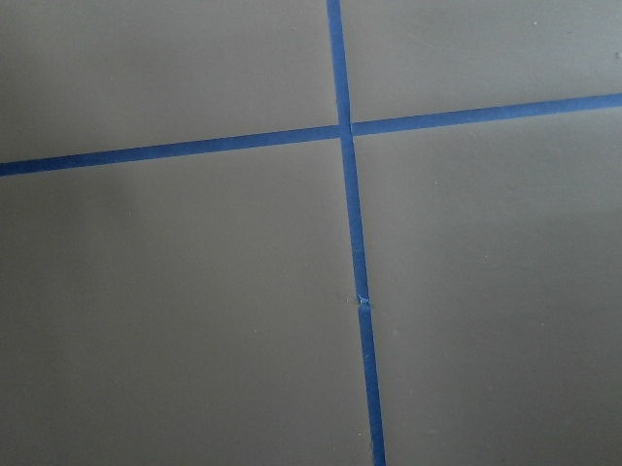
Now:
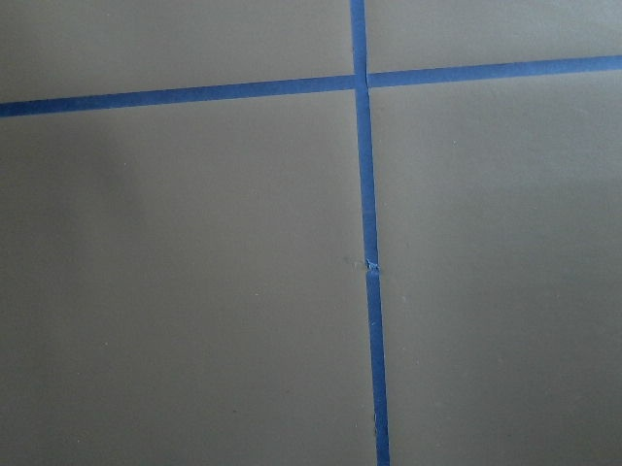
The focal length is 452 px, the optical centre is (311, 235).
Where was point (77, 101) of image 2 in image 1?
[84, 157]
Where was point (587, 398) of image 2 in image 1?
[576, 422]
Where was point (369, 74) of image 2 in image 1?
[353, 123]
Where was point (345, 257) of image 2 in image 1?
[337, 294]
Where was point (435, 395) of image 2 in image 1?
[429, 423]
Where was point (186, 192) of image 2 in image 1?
[186, 238]
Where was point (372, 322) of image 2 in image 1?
[366, 355]
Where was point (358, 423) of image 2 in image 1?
[356, 452]
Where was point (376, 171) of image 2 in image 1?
[363, 212]
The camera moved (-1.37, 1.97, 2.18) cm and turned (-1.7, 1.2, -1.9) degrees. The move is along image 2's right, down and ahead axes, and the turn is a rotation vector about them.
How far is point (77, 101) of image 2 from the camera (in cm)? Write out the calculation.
Same point in image 1: (84, 157)
Lens distortion: small
With the camera's turn undone = (84, 157) rotated by (1.7, -1.2, 1.9) degrees = (74, 134)
Shift in y = 134 - 101 = 33 px
Pixels from centre = 134 - 235 = -101 px
Depth = (focal length * move down - pixels from centre * move ahead) / shift = (452 * 1.97 - (-101) * 2.18) / 33 = (890.44 - (-220.18)) / 33 = 1110.62 / 33 = 33.7 cm
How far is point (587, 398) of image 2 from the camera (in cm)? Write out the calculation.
Same point in image 1: (576, 422)
Lens distortion: small
With the camera's turn undone = (576, 422) rotated by (1.7, -1.2, 1.9) degrees = (554, 413)
Shift in x = 554 - 587 = -33 px
Pixels from centre = 554 - 311 = 243 px
Depth = (focal length * move right - pixels from centre * move ahead) / shift = (452 * (-1.37) - 243 * 2.18) / (-33) = (-619.24 - 529.74) / (-33) = -1148.98 / (-33) = 34.8 cm
